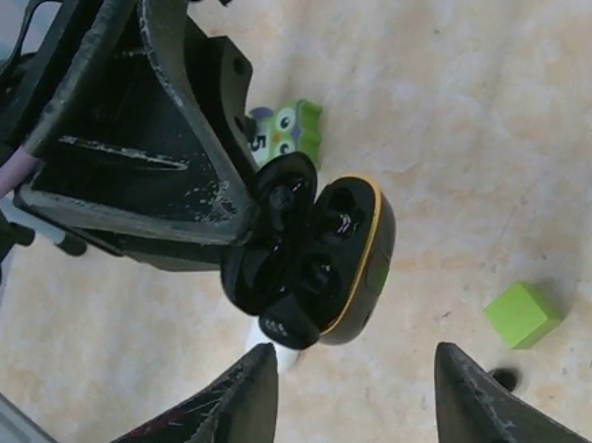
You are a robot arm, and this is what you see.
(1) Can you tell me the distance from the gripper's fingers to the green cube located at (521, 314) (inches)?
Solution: Approximately 6.4 inches.
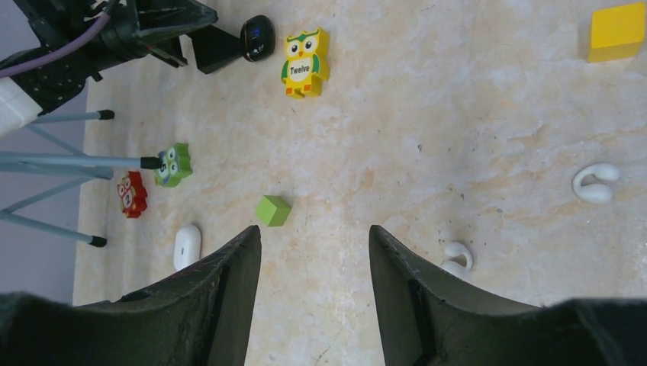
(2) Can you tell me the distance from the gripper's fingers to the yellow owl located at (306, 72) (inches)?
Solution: Approximately 9.7 inches.
